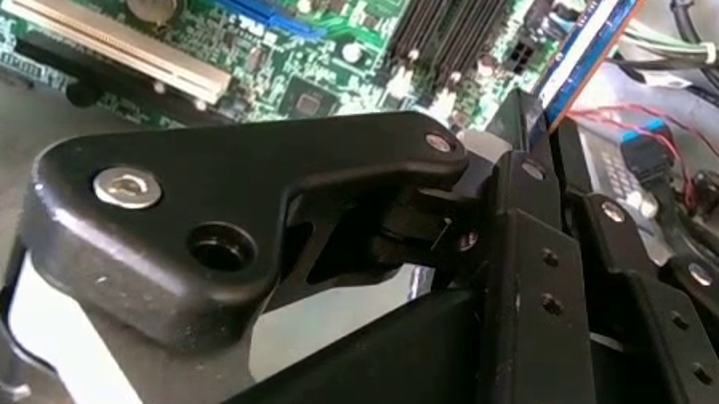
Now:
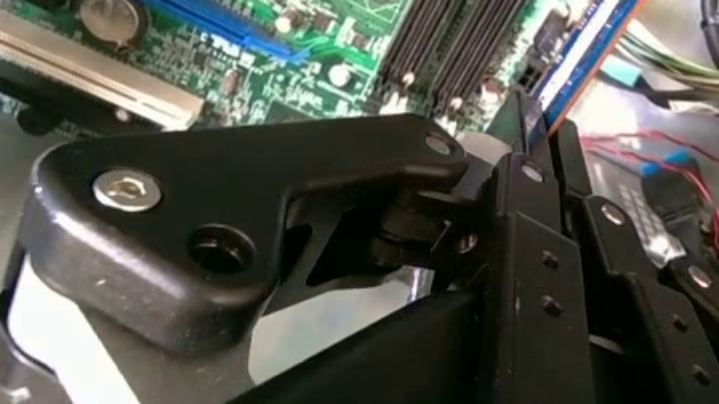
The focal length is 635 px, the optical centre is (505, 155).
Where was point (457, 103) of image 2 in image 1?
[456, 77]
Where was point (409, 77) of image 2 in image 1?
[414, 53]
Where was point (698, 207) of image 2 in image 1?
[669, 166]
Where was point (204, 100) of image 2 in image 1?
[231, 75]
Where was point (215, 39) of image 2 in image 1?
[242, 20]
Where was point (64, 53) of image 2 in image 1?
[110, 32]
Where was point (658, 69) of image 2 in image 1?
[631, 42]
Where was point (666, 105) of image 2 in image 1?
[642, 78]
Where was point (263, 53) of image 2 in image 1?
[285, 33]
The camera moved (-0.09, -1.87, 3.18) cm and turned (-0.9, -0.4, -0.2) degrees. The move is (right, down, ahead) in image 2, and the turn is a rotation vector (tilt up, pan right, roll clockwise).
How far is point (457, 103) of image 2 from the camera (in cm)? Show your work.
Match in image 1: (456, 77)
Lens distortion: small
With the camera's turn undone = (456, 77) rotated by (0.9, 0.4, 0.2) degrees = (461, 67)
Parallax in y = 67 - 103 = -36 px
Pixels from centre = 67 - 155 = -88 px
Depth = (focal length * move down - pixels from centre * move ahead) / parallax = (635 * (-1.87) - (-88) * 3.18) / (-36) = (-1187.45 - (-279.84)) / (-36) = -907.61 / (-36) = 25.2 cm
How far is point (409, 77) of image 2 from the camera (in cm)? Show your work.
Match in image 1: (414, 53)
Lens distortion: small
With the camera's turn undone = (414, 53) rotated by (0.9, 0.4, 0.2) degrees = (419, 43)
Parallax in y = 43 - 77 = -34 px
Pixels from centre = 43 - 155 = -112 px
Depth = (focal length * move down - pixels from centre * move ahead) / parallax = (635 * (-1.87) - (-112) * 3.18) / (-34) = (-1187.45 - (-356.16)) / (-34) = -831.29 / (-34) = 24.4 cm
